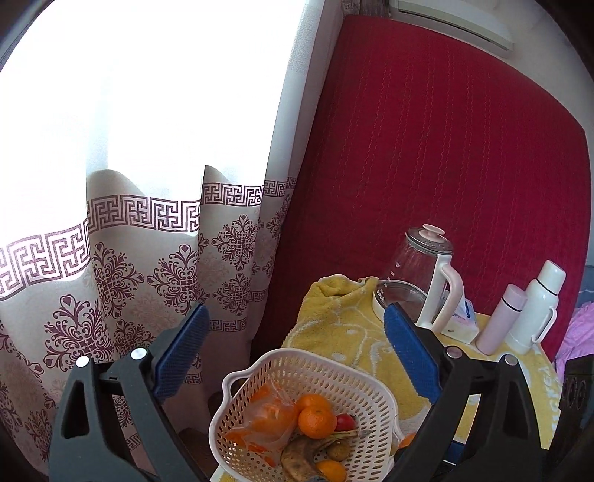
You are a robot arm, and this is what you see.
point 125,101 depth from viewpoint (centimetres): 20.7
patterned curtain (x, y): 130,260
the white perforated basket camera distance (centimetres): 22.9
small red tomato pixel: 345,422
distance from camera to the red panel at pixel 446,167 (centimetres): 73.6
